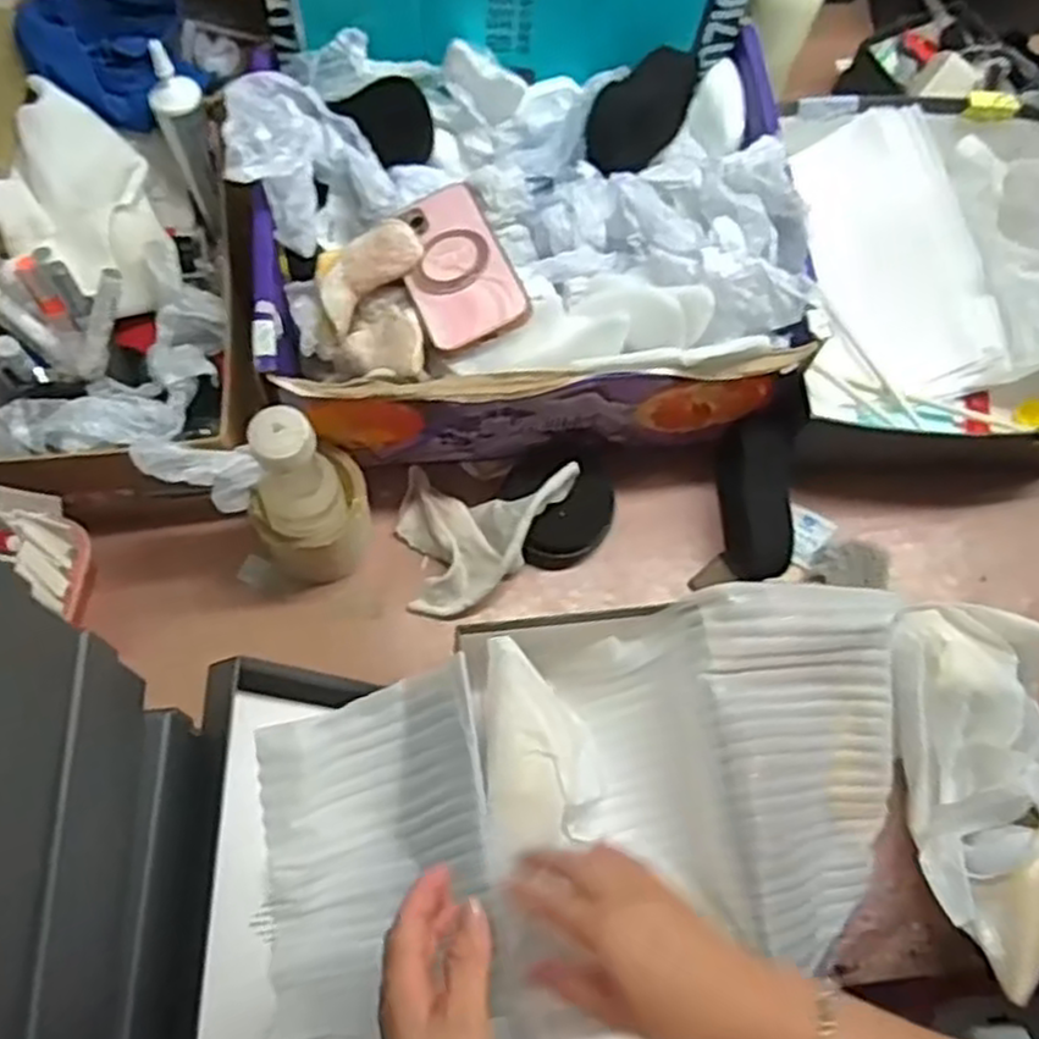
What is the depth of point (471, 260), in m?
0.632
